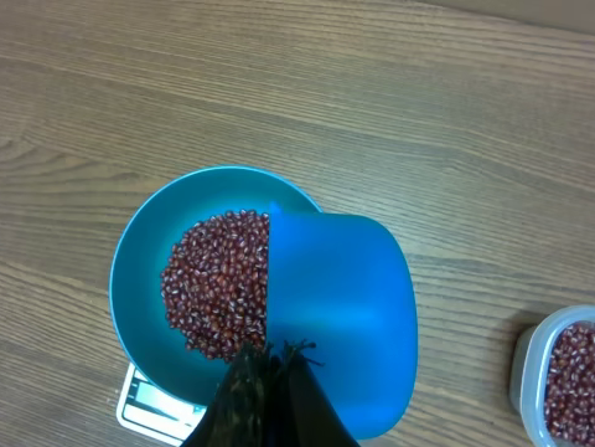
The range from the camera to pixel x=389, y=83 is 41.1 cm.
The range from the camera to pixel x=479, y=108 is 40.3 cm.
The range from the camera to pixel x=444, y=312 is 36.8 cm.
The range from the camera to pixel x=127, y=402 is 34.5 cm.
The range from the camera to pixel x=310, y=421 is 6.1 cm.
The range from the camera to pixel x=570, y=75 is 40.7 cm.
